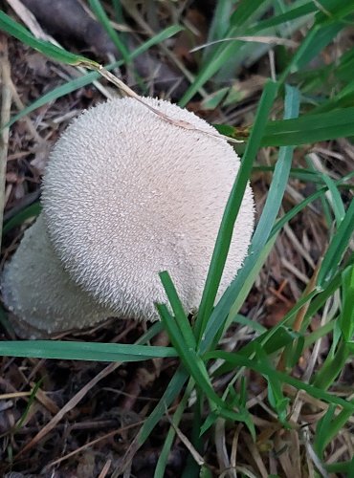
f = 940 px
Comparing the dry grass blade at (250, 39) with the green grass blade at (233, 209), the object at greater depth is the dry grass blade.
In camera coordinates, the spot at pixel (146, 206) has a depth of 22 centimetres.
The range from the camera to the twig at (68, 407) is 28 centimetres.
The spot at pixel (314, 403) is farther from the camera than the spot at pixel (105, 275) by 5 centimetres.
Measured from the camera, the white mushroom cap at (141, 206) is 22 centimetres away.
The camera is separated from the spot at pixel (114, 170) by 23 centimetres.
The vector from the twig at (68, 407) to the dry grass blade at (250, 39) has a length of 12 centimetres.
